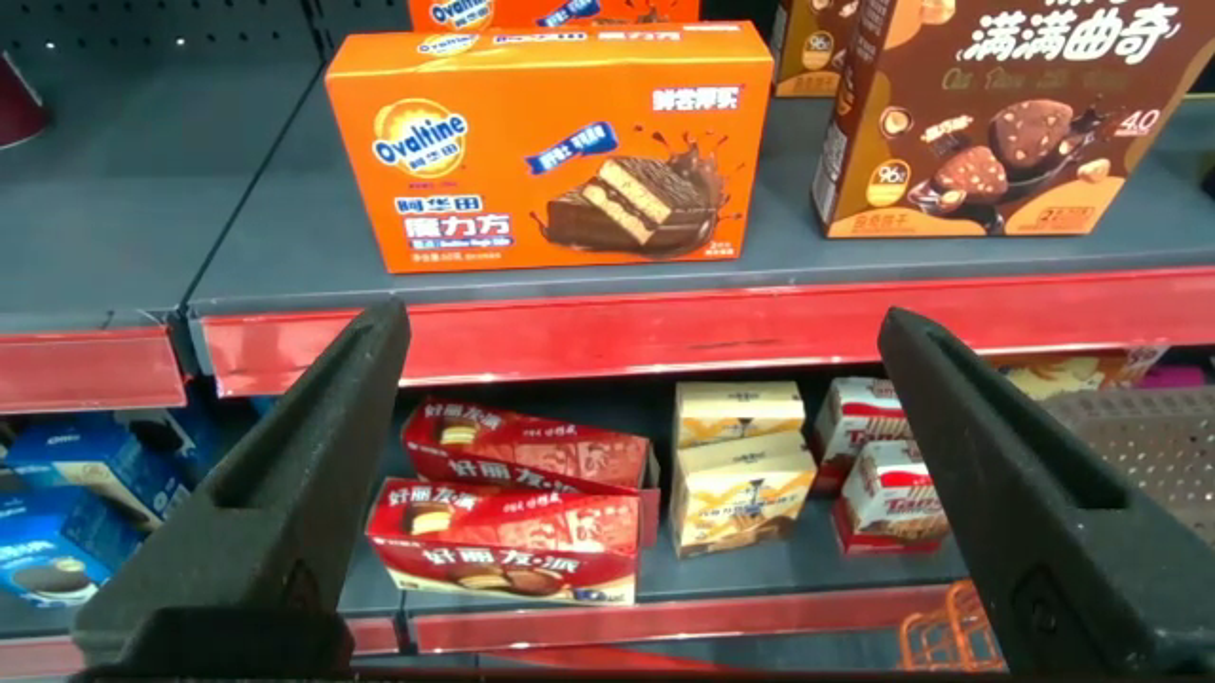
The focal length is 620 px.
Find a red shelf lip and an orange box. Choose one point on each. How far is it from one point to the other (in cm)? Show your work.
Red shelf lip: pixel (69, 370), depth ≈ 30.2 cm
Orange box: pixel (555, 145), depth ≈ 25.3 cm
Gap across the image ≈ 26.3 cm
Depth gap = 30.2 − 25.3 = 4.9 cm
Distance = √(gap across the image² + depth gap²) = √(26.3² + 4.9²) = 26.8 cm
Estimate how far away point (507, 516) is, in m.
0.553
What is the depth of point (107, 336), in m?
0.291
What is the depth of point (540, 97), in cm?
23.8
